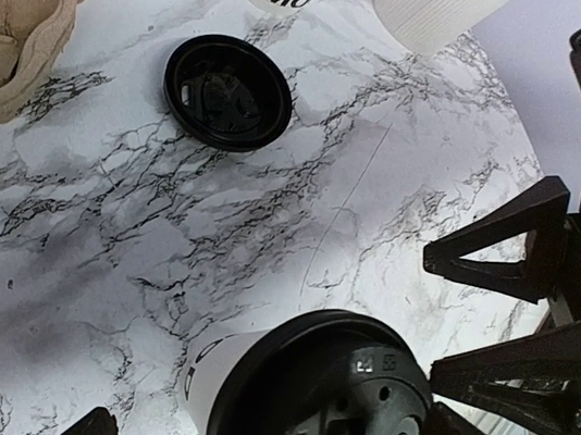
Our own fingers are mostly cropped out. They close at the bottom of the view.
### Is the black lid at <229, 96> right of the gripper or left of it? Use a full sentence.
To line up with the black lid at <229, 96>, the gripper must shift left.

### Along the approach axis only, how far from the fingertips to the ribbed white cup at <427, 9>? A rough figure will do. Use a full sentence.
The along-axis distance from the fingertips to the ribbed white cup at <427, 9> works out to 12 inches.

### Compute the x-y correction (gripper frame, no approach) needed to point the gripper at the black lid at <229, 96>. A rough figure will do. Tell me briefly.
It's 1 inch left and 3 inches up.

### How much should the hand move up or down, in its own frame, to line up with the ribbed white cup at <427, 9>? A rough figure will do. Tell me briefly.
Go 7 inches up.

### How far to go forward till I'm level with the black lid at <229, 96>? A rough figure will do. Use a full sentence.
The gripper's remaining advance to be level with the black lid at <229, 96> is 8 inches.

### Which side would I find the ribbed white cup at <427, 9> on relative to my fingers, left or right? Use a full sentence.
The lateral correction needed for the ribbed white cup at <427, 9> is to the right.

